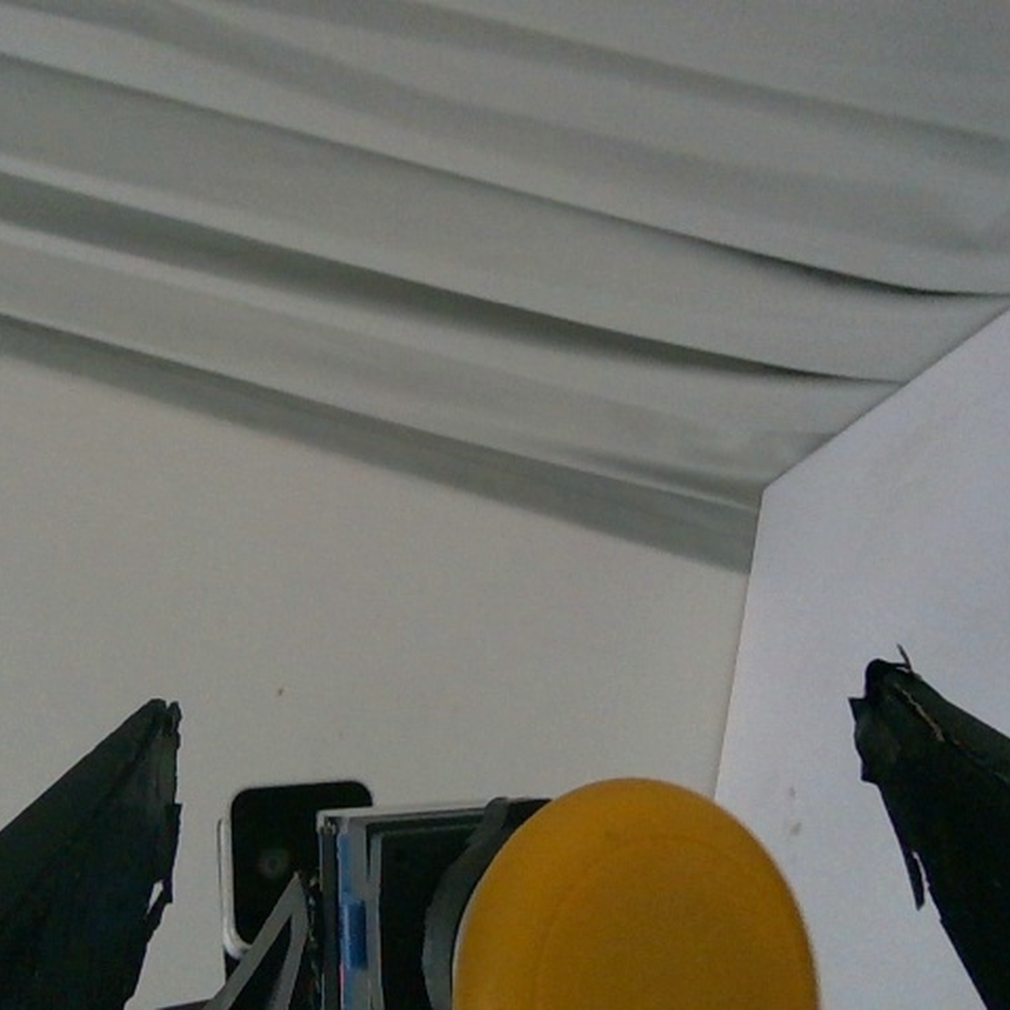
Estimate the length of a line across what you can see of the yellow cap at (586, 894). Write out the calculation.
Real size ~ 3.1 cm
Opposite edges: (474, 894), (792, 894)
Size in the image = 792 - 474 = 318 px
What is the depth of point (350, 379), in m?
0.79
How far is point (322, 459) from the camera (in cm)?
85.3
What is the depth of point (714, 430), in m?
0.72
